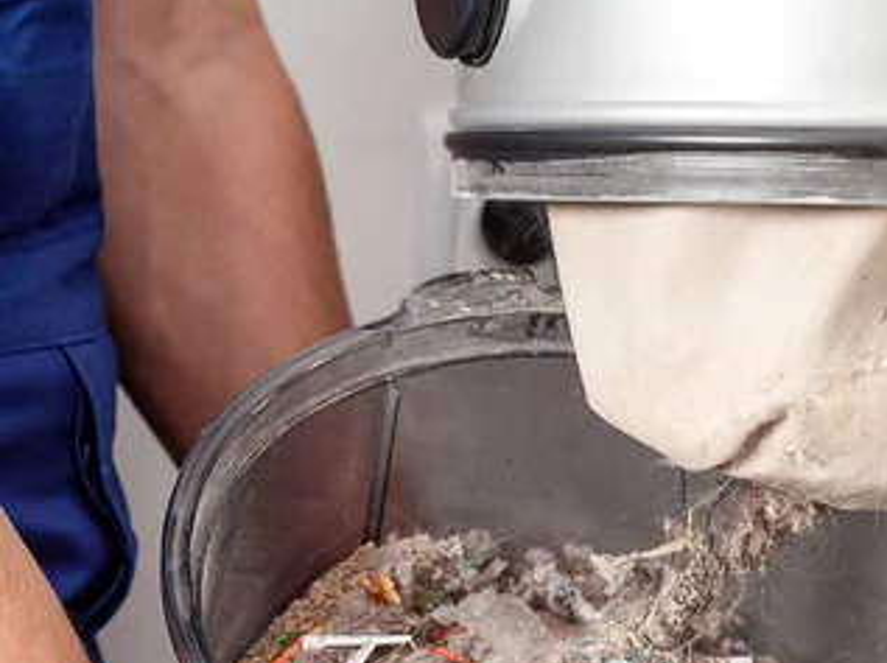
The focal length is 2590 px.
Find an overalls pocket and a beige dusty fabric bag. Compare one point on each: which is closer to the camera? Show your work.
Overalls pocket: at (102, 465), depth: about 109.2 cm
Beige dusty fabric bag: at (832, 339), depth: about 79.9 cm
Depths: 79.9 < 109.2
Closer: beige dusty fabric bag
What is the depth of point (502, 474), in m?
1.088
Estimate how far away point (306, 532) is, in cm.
106.5
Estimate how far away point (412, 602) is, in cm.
105.8
